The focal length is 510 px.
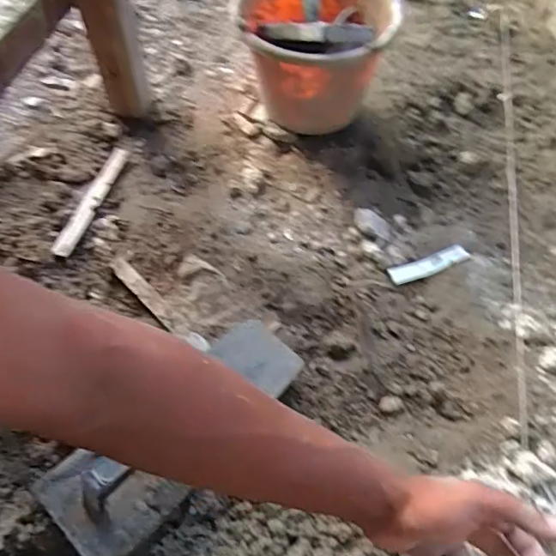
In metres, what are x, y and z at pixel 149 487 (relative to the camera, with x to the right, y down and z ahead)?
(-0.128, 0.209, 0.509)

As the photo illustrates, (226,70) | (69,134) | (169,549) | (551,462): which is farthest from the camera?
(226,70)

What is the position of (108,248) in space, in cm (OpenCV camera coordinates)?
(-22.9, -4.0, 69.2)

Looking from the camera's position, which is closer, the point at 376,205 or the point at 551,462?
the point at 551,462

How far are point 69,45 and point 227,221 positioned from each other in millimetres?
512

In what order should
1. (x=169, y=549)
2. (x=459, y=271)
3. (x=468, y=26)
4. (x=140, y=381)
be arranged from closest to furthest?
(x=140, y=381), (x=169, y=549), (x=459, y=271), (x=468, y=26)

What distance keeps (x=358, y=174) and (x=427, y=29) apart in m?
0.437

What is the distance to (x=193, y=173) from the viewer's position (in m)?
0.780

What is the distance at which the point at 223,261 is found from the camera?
0.685 meters

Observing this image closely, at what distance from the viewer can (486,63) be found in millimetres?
946

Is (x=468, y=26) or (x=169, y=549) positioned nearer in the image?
(x=169, y=549)

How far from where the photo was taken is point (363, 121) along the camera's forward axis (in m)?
0.835

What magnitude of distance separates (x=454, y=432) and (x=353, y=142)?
0.464m

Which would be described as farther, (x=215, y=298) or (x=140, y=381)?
(x=215, y=298)

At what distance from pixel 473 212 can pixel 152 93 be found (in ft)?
1.811

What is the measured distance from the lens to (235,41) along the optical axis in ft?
3.047

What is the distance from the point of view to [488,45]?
960 mm

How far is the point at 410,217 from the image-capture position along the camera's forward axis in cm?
76.7

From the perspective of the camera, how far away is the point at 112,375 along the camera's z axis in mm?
293

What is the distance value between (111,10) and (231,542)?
61.6 centimetres

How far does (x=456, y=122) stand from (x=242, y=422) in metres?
0.709

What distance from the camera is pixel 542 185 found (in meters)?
0.784

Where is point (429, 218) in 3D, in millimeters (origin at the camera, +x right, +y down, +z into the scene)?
(228, -90, 770)
